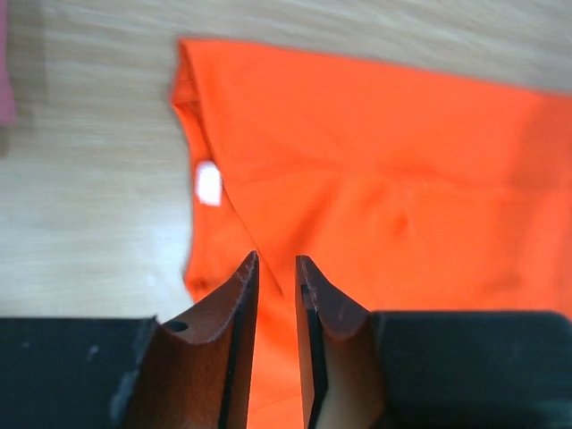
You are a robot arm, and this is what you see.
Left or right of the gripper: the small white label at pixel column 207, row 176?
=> left
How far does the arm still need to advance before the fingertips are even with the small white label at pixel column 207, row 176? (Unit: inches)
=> approx. 4.0 in
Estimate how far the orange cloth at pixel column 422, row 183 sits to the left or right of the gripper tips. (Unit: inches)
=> 5.3 in right
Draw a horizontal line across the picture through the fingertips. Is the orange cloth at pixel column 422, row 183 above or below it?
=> above
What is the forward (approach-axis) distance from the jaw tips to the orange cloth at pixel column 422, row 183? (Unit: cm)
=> approx. 15.6 cm
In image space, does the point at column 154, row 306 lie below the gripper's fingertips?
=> yes
